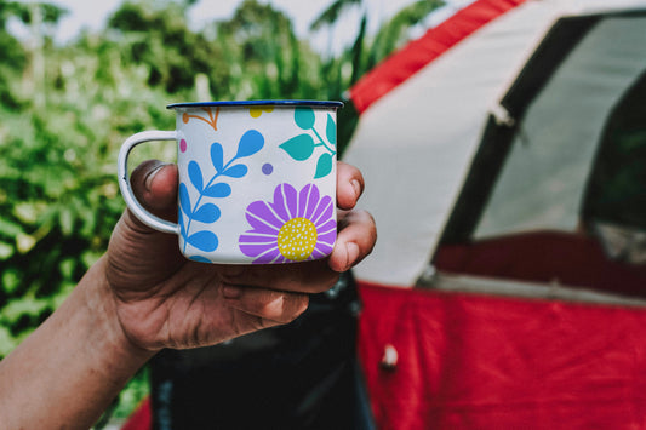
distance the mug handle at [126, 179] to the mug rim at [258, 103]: 94 mm
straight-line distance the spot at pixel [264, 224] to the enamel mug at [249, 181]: 23 mm
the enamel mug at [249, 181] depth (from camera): 356 mm
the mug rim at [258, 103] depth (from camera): 348 mm
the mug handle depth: 395 mm
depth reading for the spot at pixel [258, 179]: 356 mm
